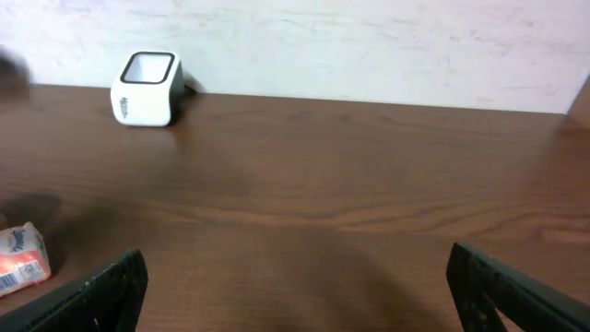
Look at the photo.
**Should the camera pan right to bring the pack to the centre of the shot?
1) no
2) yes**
1

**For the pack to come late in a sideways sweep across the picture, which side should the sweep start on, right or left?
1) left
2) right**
2

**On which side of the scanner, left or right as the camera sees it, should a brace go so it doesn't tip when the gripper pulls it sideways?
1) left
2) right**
2

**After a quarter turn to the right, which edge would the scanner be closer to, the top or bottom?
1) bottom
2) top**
2

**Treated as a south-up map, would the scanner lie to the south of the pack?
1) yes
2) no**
1

